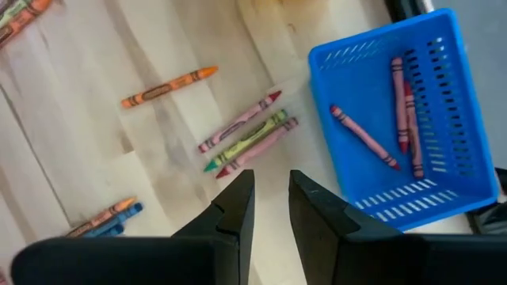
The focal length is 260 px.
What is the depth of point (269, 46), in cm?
23.9
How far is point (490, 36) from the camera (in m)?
0.247
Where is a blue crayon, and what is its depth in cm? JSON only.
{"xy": [131, 212], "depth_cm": 23.8}
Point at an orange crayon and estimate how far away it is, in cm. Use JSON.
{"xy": [204, 72], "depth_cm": 23.4}
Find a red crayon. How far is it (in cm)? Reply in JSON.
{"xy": [337, 112], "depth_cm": 23.5}
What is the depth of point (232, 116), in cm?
24.2
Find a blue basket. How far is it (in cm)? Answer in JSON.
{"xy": [409, 202], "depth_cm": 22.0}
